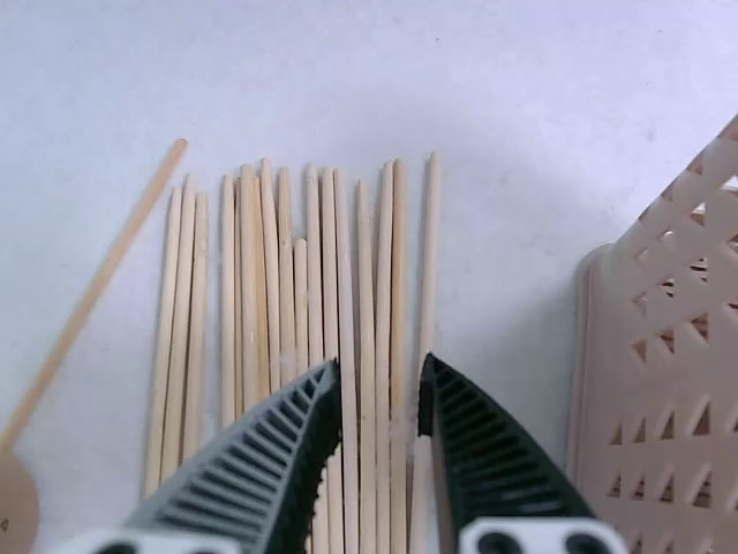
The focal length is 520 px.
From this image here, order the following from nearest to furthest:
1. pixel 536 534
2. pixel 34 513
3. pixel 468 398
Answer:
pixel 536 534
pixel 468 398
pixel 34 513

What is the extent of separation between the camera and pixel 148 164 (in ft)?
0.752

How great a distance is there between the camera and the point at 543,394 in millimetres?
210

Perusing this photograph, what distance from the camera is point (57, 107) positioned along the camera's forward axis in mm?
235

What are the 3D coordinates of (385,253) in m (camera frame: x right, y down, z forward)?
(0.011, -0.008, 0.218)

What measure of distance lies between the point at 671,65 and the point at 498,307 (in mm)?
146

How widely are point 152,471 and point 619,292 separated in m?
0.186

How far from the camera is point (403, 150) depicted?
0.234 meters

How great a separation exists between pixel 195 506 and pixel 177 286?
140 mm

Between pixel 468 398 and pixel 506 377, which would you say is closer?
pixel 468 398

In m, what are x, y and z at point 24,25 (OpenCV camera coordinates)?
(-0.158, -0.116, 0.247)

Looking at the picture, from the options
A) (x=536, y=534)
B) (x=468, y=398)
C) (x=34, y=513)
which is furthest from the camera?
(x=34, y=513)

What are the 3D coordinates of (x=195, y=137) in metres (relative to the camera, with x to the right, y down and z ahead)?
(-0.072, -0.060, 0.233)

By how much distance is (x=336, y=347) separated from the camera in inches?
8.33

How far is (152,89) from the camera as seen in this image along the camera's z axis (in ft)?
0.781

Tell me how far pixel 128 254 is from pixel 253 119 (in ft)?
0.261

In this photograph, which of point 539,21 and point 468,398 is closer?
point 468,398

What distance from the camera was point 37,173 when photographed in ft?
0.745

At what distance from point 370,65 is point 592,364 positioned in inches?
6.38

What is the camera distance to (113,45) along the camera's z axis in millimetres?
243

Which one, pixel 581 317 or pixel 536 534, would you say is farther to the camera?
pixel 581 317

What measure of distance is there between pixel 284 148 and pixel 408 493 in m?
0.152

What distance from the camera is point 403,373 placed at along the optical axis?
0.686 feet
